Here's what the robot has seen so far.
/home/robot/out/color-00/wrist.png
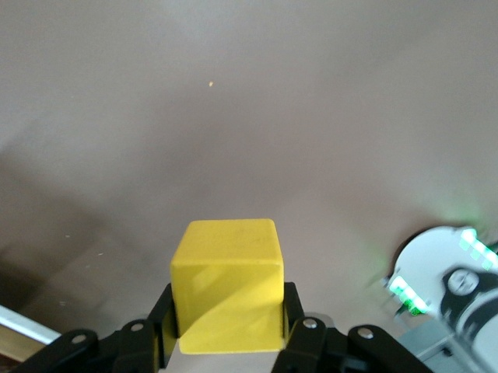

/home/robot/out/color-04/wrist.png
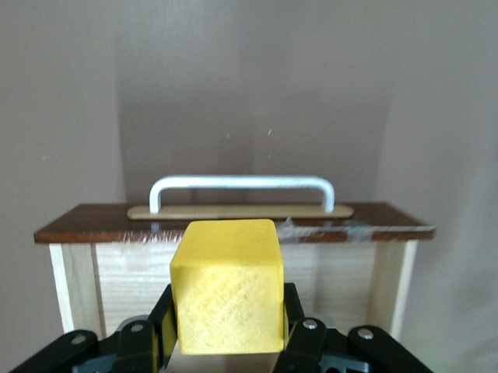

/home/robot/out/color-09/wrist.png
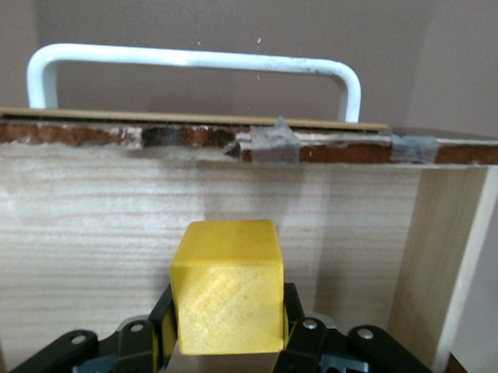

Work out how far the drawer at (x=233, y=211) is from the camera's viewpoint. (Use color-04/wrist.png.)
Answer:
Approximately 27.3 cm
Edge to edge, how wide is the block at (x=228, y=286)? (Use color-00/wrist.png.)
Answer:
Approximately 4.9 cm
